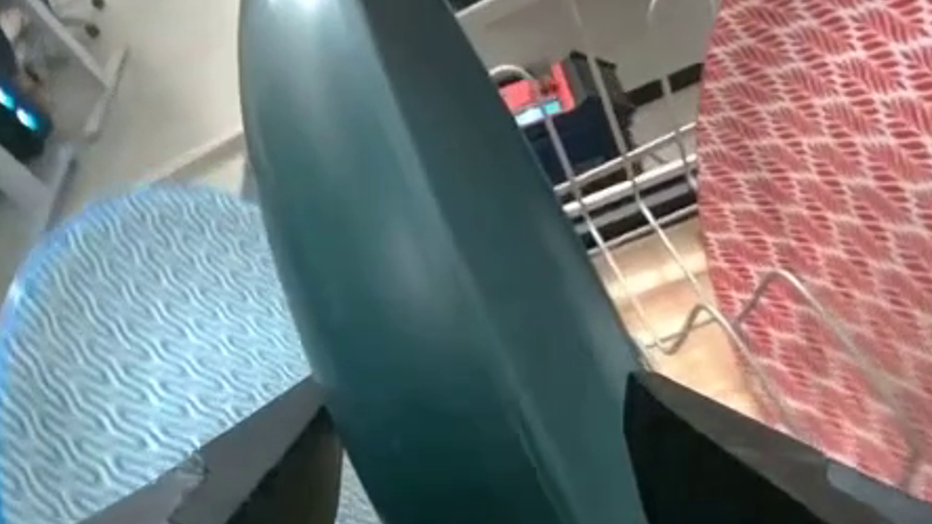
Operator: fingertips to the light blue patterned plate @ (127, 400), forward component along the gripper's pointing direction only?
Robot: 5.3cm
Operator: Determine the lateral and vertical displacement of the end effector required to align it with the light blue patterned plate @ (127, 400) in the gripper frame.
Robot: left by 8.5cm / down by 3.1cm
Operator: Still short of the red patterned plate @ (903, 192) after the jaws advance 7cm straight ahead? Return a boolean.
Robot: true
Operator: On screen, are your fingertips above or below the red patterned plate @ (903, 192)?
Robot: below
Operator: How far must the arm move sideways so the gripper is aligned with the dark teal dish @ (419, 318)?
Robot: left by 1.1cm
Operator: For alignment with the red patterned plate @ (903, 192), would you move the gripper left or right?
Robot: right
